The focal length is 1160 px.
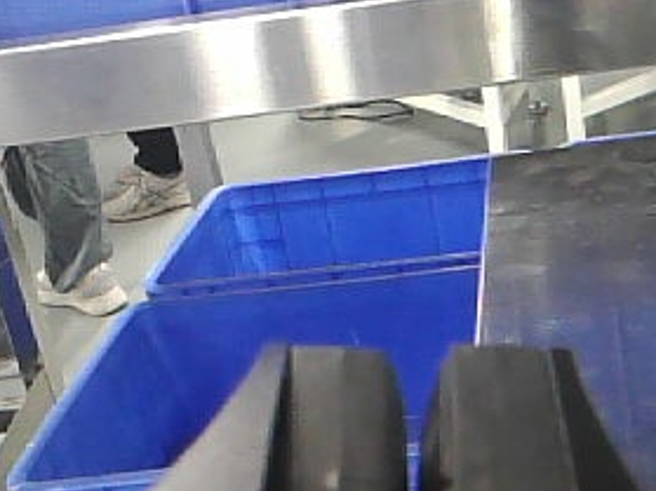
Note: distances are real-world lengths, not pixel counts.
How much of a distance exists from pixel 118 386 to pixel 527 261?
0.625 metres

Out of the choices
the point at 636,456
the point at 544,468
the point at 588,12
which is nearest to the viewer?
the point at 544,468

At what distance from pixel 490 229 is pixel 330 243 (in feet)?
2.953

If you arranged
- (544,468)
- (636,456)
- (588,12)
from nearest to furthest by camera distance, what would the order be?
(544,468)
(636,456)
(588,12)

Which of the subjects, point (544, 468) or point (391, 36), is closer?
point (544, 468)

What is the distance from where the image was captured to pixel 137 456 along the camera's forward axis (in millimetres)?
1089

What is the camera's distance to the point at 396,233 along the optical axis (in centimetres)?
146.2

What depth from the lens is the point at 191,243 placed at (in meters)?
1.328

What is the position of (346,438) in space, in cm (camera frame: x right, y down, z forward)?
(0.2, 1.7, 10.4)

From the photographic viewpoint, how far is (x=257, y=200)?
147.7cm

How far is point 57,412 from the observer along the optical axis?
3.222ft

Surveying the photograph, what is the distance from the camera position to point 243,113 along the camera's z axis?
0.683 metres

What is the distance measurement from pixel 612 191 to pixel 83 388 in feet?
1.887

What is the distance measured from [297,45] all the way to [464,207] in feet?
2.658

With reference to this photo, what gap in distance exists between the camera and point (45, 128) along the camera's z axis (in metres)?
0.700

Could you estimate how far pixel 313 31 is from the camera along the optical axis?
654mm

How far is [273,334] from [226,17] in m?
0.561

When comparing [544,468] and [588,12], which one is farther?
[588,12]

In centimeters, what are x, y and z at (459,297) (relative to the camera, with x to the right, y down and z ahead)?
(13.3, 5.2, 117.2)

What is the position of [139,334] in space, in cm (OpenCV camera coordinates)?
(-18.2, 8.6, 114.9)

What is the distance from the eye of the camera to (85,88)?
0.686 meters

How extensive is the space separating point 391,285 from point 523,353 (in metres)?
1.055
